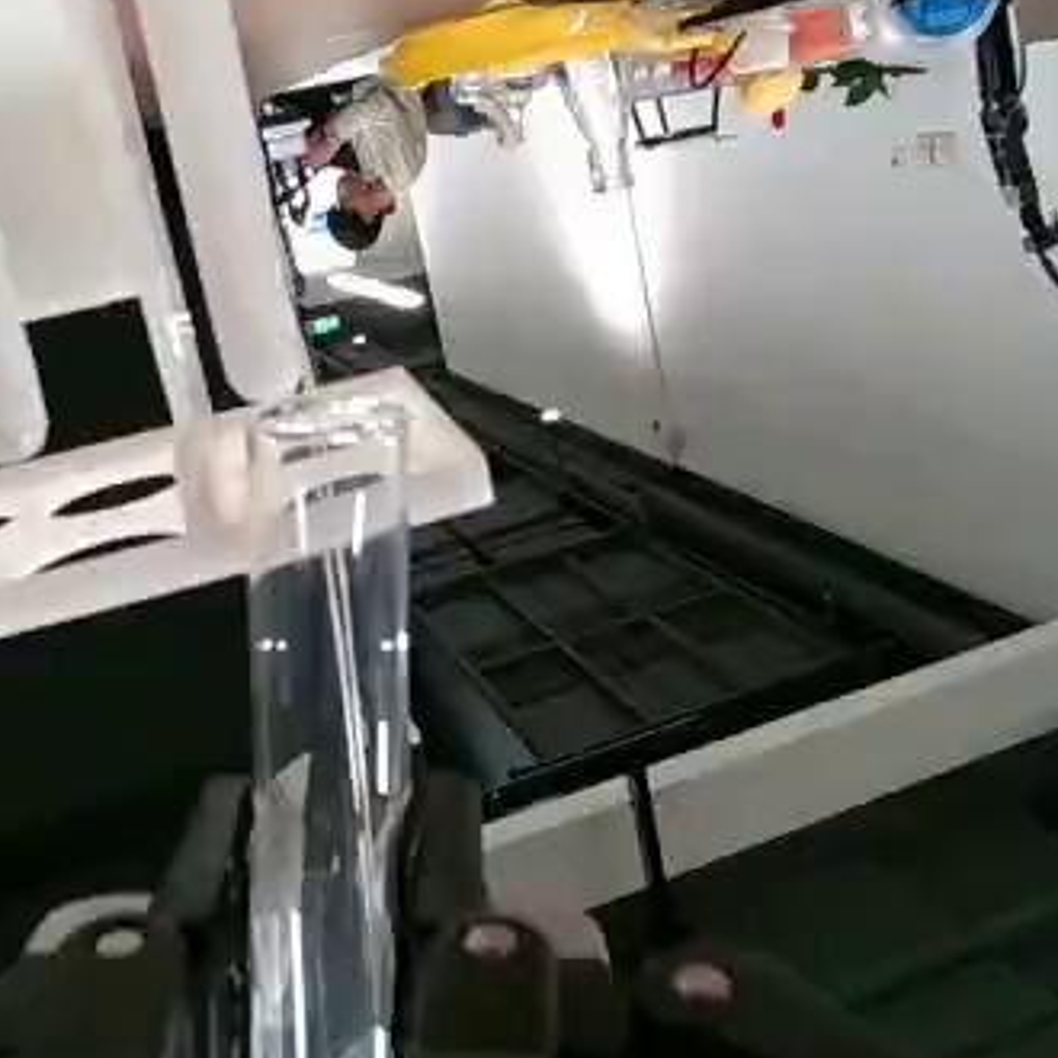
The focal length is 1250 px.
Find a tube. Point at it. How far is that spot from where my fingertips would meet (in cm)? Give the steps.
Where the fingertips would meet: pixel (344, 841), depth: about 15.6 cm
Tube: pixel (328, 581), depth: about 13.6 cm
Forward = object depth - fingertip depth = 13.6 - 15.6 = -2.0 cm
Right of the fingertips: about -0.1 cm
Down from the fingertips: about -3.5 cm
Total distance = sqrt(forward^2 + right^2 + down^2) = sqrt((-2.0)^2 + (-0.1)^2 + (-3.5)^2) = 4.0 cm
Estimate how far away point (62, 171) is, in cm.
17.0
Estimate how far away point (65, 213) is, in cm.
17.1
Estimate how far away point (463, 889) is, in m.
0.121
